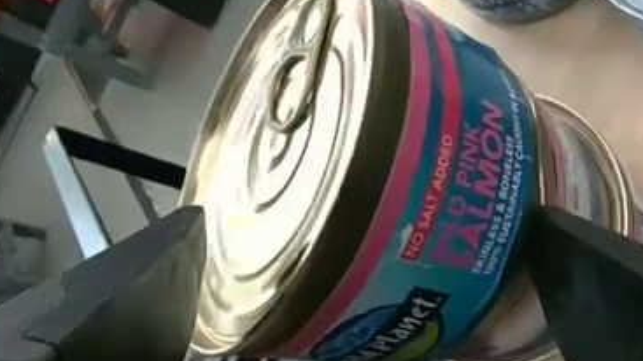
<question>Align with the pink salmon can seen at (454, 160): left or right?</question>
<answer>right</answer>
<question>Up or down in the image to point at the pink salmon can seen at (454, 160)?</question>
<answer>up</answer>
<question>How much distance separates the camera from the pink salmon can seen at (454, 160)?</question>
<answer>101mm</answer>
